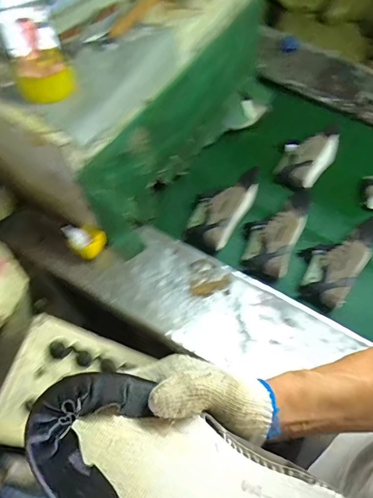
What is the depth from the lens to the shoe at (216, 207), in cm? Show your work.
Edges: (255, 166), (199, 249)
True span parallel to the image plane ≈ 27.8 cm
Apparent span = √((255 - 199)² + (249 - 166)²) = 100 px
Focal length ≈ 350 px
Distance from the camera = focal length × true span / apparent span = 350 × 27.8 / 100 = 97.3 cm
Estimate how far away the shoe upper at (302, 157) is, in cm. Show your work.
Edges: (275, 180), (337, 126)
True span parallel to the image plane ≈ 25.9 cm
Apparent span = √((337 - 275)² + (180 - 126)²) = 82 px
Distance from the camera = focal length × true span / apparent span = 350 × 25.9 / 82 = 110.5 cm
